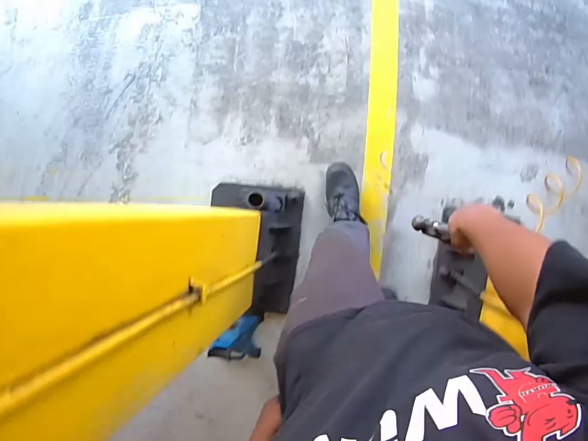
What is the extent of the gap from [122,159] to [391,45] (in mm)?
1107

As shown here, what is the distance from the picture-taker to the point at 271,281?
1413 millimetres

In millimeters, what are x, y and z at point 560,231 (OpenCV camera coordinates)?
(983, 23, 1222)

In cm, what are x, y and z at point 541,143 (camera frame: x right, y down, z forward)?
(93.8, -30.1, 127.1)

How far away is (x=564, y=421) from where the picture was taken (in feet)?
0.499

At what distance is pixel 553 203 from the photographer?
123.2cm

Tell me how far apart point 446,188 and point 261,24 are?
907 mm

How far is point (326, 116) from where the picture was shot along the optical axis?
1.386 metres

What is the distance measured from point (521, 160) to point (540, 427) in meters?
1.356

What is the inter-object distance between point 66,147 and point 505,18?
1866 mm

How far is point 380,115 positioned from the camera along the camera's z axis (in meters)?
1.352

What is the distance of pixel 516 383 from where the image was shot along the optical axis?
0.221 metres

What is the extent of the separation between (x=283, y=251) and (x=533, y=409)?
3.952ft

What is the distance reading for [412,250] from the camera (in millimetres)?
1355

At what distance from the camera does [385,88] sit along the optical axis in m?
1.348

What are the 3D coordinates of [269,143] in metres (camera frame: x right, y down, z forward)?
(-0.084, -0.278, 1.411)

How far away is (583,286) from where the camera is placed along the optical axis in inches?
9.49

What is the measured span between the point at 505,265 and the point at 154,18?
5.165 feet
